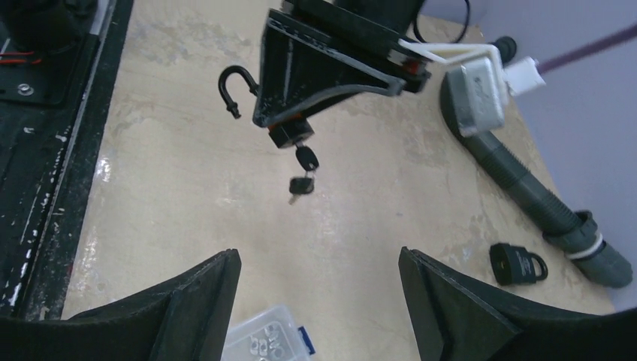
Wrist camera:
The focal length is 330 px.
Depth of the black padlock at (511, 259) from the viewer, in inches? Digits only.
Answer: 17.1
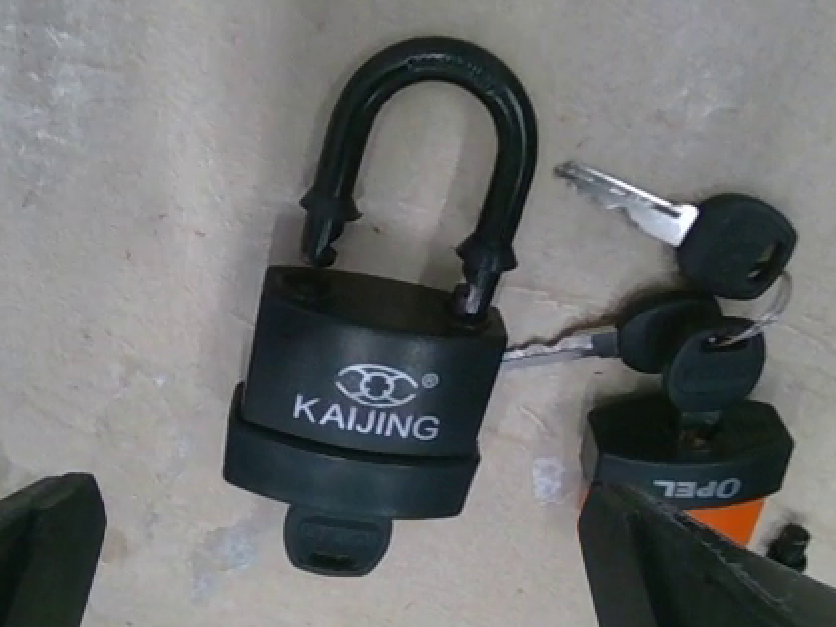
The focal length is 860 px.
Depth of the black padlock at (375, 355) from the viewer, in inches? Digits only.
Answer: 6.9
